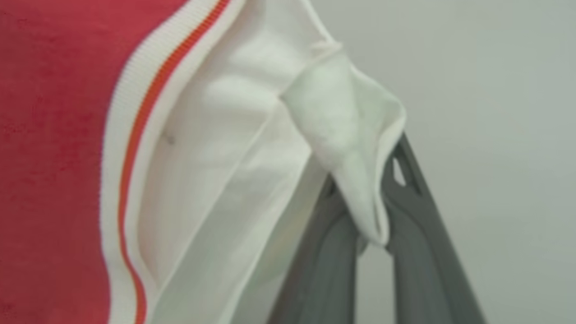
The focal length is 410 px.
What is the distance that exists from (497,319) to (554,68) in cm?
31.4

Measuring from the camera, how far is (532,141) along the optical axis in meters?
0.370

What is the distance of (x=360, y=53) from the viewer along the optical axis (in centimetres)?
39.1

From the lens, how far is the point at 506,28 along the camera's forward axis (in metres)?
0.335

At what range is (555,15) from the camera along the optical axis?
0.315 m

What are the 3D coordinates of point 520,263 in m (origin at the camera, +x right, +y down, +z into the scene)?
(0.265, 0.119, 0.433)

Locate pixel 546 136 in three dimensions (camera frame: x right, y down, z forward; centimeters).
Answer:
(26.0, -2.3, 36.4)

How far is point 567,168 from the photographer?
0.370 m

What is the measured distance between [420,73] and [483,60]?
0.207 ft

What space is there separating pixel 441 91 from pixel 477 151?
0.076 metres

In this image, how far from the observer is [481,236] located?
43.5 centimetres

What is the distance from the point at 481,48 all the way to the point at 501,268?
0.851 feet

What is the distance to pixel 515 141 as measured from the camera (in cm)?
37.7

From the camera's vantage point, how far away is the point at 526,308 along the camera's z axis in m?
0.456

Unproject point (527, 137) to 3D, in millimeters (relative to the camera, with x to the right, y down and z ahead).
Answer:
(243, -22, 371)

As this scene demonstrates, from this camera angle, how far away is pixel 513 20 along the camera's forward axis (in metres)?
0.330

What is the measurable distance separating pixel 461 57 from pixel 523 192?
162mm
